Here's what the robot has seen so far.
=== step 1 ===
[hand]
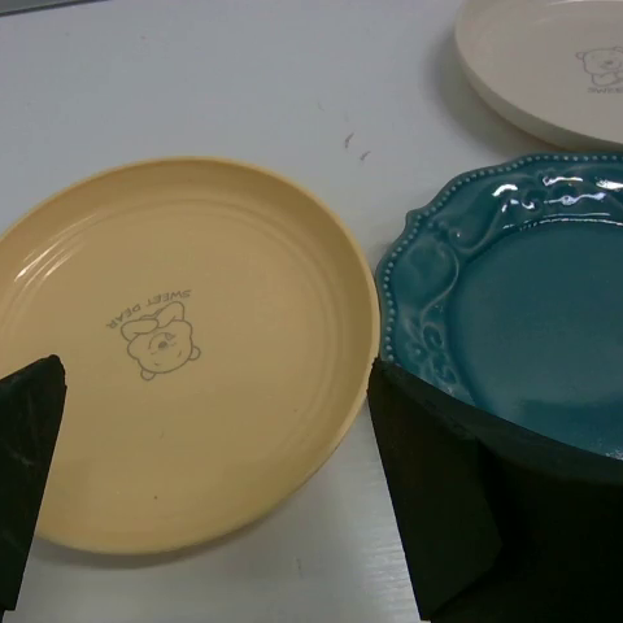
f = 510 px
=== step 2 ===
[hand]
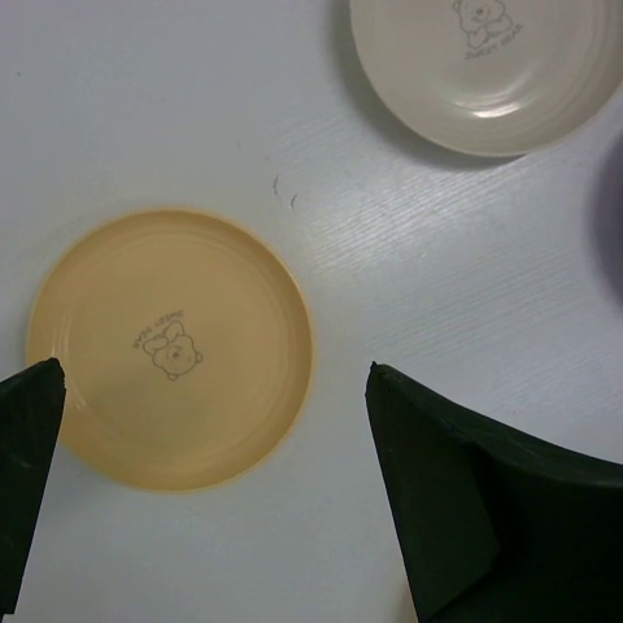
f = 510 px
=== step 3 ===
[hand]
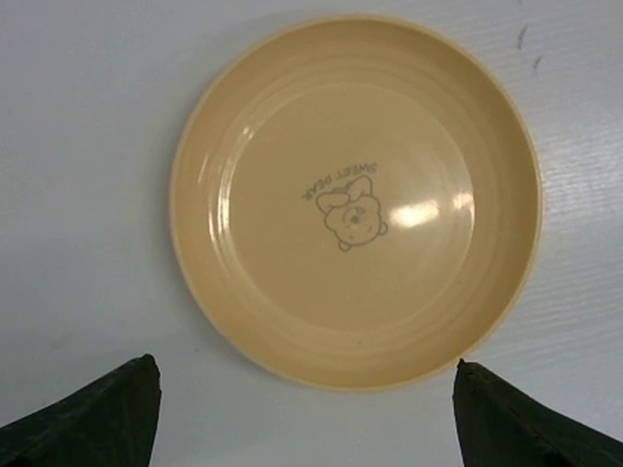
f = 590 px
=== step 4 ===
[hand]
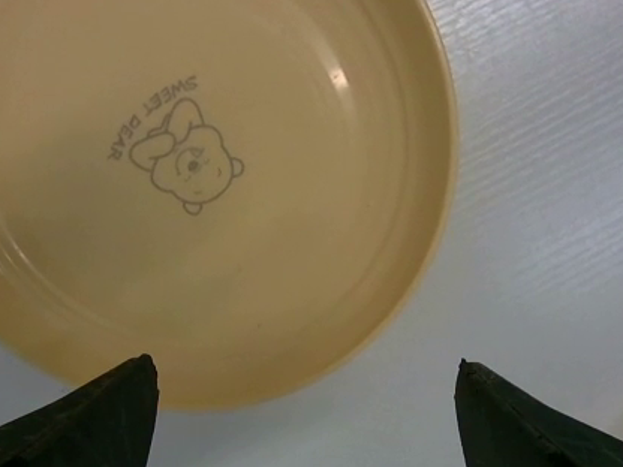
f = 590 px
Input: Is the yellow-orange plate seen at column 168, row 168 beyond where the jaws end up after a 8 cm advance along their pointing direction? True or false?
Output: true
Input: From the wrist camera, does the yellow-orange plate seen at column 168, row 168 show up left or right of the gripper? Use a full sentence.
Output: Relative to the gripper, the yellow-orange plate seen at column 168, row 168 is on the left.
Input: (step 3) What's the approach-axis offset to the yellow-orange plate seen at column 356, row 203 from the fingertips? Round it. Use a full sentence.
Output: Along where the gripper points, the separation between its tips and the yellow-orange plate seen at column 356, row 203 is 17 cm.
